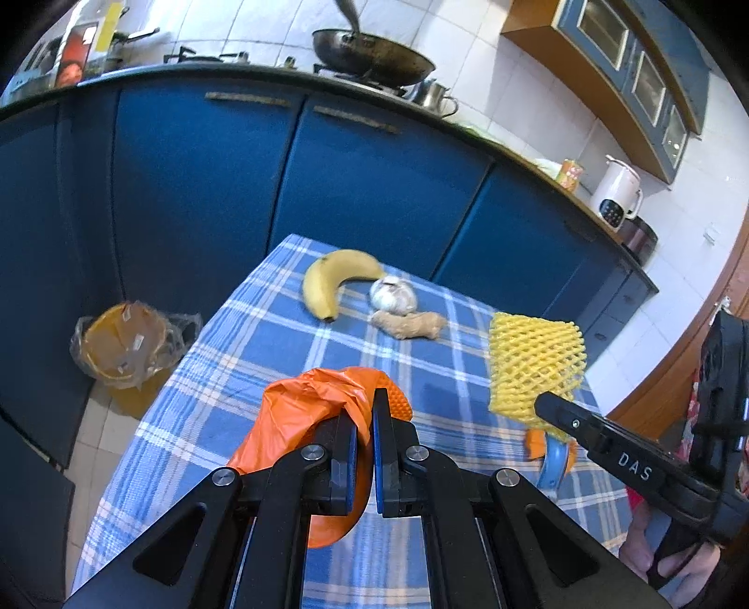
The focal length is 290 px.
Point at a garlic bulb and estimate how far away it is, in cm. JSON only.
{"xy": [391, 294], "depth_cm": 32.1}
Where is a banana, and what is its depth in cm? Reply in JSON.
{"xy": [331, 269], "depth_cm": 31.2}
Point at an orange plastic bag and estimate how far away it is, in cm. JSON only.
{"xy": [295, 404], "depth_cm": 10.4}
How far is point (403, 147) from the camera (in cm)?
45.3
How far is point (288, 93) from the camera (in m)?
0.355
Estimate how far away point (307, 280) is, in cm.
29.4
